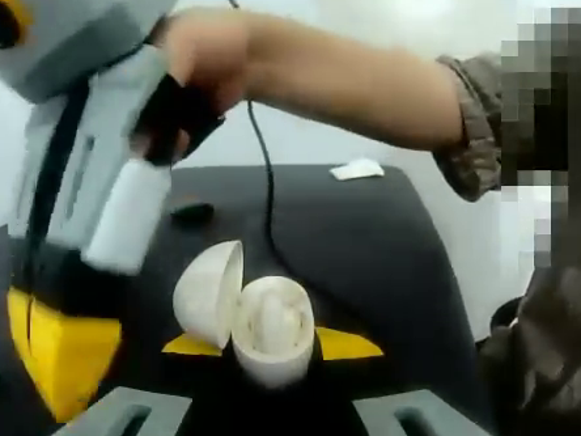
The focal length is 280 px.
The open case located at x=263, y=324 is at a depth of 8.0 centimeters.
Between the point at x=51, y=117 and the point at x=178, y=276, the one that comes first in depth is the point at x=51, y=117.
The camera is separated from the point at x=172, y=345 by 8.5 centimeters.
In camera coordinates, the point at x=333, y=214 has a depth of 31.7 centimeters.
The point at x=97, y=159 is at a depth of 5.8 centimeters.
